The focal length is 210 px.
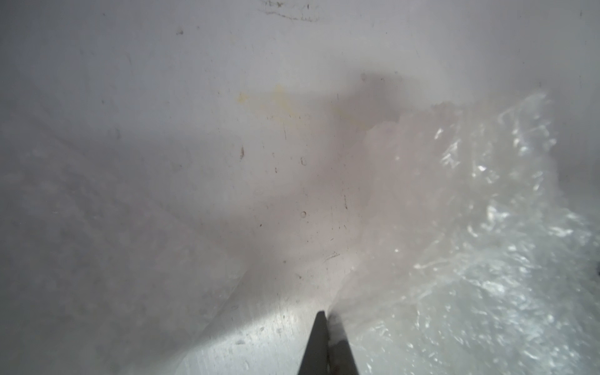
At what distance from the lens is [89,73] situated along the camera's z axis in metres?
0.092

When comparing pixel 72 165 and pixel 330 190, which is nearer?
pixel 72 165

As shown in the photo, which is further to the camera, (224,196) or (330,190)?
(330,190)

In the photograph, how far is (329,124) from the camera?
134 millimetres

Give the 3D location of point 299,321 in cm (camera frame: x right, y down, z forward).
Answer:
(-0.5, 7.3, 12.6)

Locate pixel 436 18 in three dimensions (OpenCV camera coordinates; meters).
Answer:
(0.105, -0.132, 0.170)

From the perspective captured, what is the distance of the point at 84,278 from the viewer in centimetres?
9.0

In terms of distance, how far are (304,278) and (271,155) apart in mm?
72

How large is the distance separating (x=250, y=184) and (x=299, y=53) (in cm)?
8.0

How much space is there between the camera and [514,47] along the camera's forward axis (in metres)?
0.207

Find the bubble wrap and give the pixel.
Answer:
(471, 242)

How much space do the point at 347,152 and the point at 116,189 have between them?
123mm

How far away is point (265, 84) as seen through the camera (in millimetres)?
120

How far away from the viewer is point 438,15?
171 mm

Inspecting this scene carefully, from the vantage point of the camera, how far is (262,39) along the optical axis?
12.0 centimetres

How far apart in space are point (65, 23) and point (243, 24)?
0.075m

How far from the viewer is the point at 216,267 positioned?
10.9 cm
